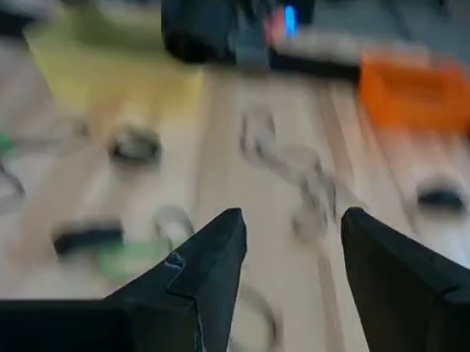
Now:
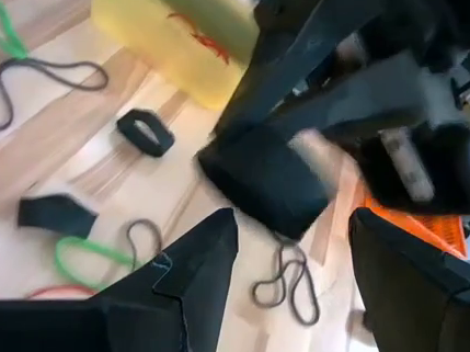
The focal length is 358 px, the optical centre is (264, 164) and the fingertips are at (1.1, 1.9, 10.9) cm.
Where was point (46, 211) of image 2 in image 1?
[77, 240]
